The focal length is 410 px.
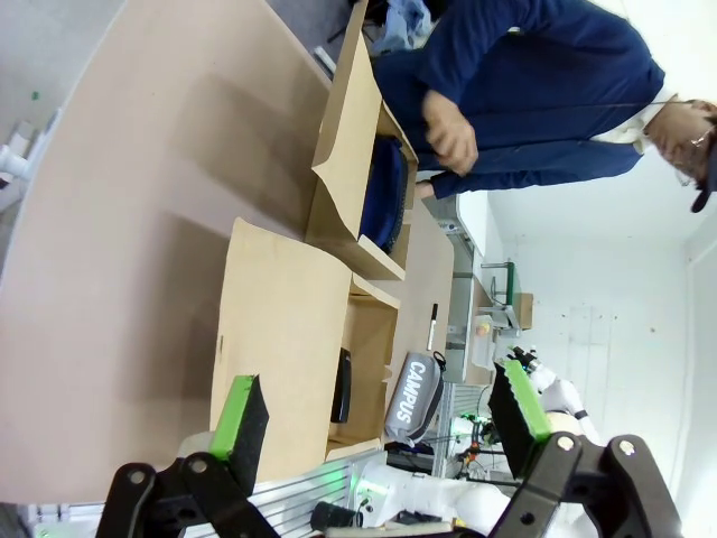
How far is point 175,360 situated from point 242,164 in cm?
23.3

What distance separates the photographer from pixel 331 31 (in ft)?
6.479

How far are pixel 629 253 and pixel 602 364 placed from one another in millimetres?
1056

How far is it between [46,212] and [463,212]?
4.630 ft

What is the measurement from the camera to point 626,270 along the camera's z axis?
3140 mm

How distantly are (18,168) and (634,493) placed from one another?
39.5cm

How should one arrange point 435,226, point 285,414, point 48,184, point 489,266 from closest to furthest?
point 48,184 → point 285,414 → point 435,226 → point 489,266

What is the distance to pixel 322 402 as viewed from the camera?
45.2 cm

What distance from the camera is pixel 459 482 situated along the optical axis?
0.977 meters

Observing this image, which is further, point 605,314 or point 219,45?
point 605,314

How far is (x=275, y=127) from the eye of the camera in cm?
49.6

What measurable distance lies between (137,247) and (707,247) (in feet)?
12.980

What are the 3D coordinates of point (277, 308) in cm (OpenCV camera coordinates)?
(-7.8, 3.3, 38.5)

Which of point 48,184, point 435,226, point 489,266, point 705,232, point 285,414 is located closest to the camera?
point 48,184

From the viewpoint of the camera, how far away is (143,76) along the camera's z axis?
1.035ft

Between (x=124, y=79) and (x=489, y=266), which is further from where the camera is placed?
(x=489, y=266)

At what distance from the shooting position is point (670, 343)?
2.780 meters

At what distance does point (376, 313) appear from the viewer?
67.6 centimetres

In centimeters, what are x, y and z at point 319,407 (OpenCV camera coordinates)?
(-4.4, 15.1, 44.5)

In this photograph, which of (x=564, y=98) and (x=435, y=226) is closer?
(x=564, y=98)

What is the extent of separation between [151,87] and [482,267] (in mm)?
2185

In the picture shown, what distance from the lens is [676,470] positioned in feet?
7.921

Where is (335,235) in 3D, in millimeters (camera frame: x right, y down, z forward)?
(-31, -52, 540)
